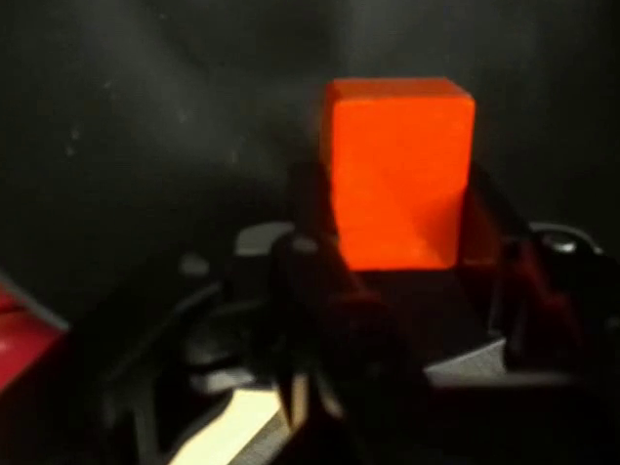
dist point (614, 398) to the bowl at (251, 1) (metres): 0.12
range point (358, 440) to point (205, 409) (metres): 0.05
camera-to-bowl at (251, 1) distance (metres): 0.17
